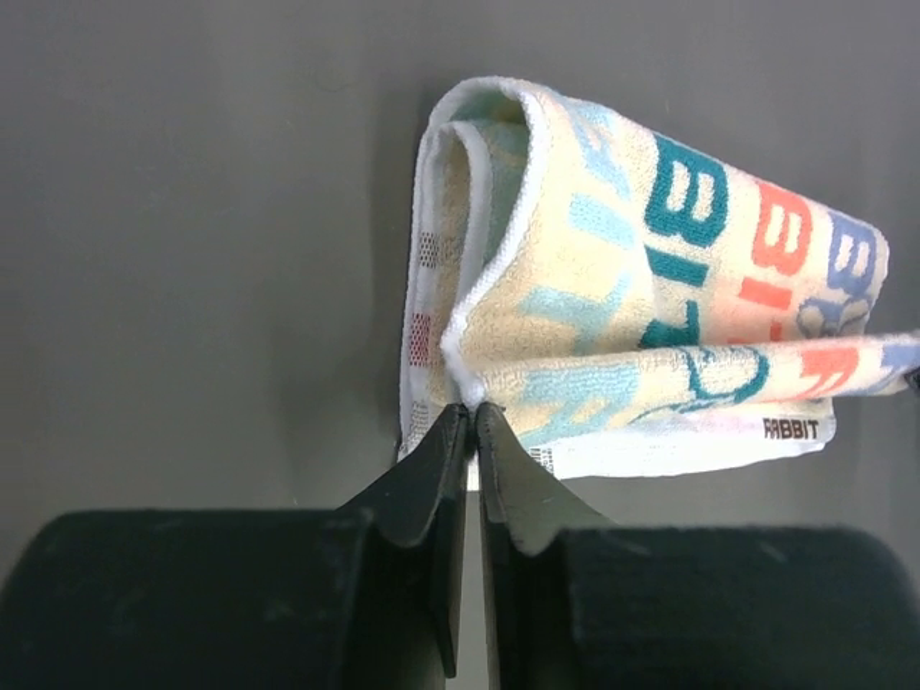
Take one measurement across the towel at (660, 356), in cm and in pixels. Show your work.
Actual size ≈ 13.2 cm
Edge pixels: (651, 475), (677, 142)
Apparent size = √((677 − 651)² + (475 − 142)²) = 334 px
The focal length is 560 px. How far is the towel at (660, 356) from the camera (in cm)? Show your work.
Depth = focal length × actual size / apparent size = 560 × 13.2 / 334 = 22.1 cm
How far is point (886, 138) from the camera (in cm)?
33.2
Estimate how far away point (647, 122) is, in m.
0.227
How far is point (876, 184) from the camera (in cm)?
32.9
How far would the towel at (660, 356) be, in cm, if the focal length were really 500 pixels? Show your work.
Depth = focal length × actual size / apparent size = 500 × 13.2 / 334 = 19.8 cm
